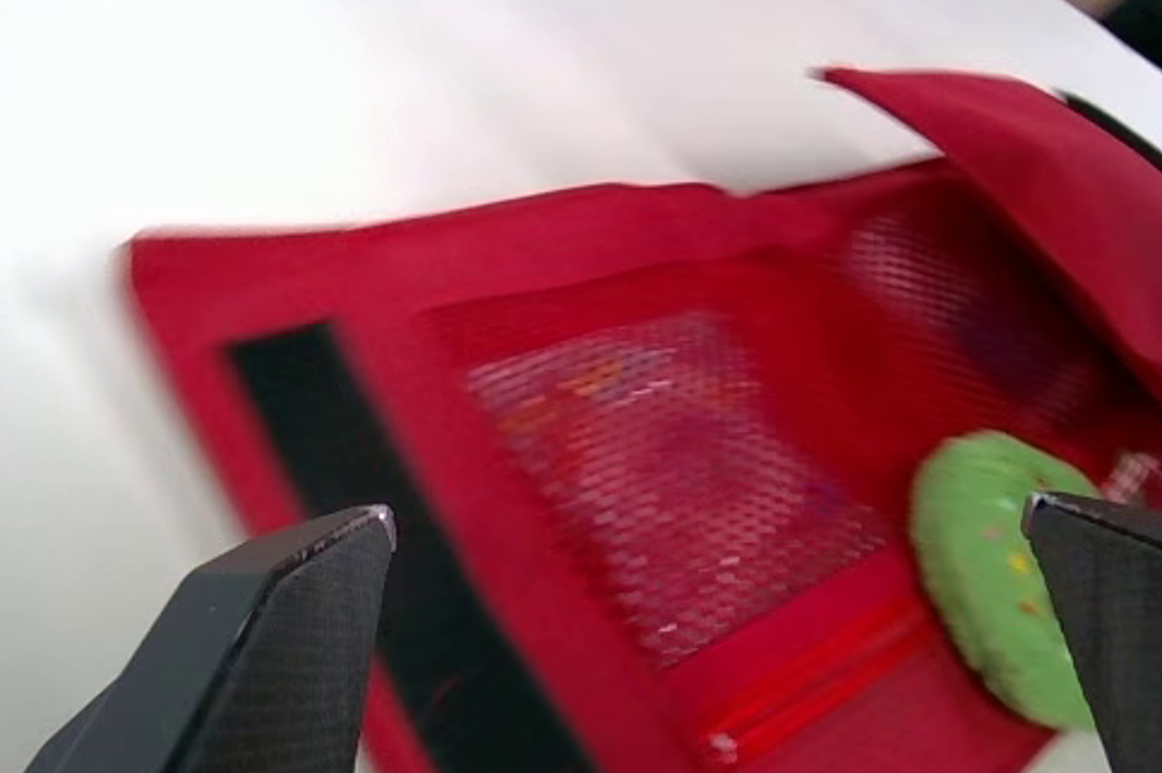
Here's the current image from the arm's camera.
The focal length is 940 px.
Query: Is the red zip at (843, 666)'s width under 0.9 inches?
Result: yes
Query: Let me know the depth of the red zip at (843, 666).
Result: approx. 7.3 inches
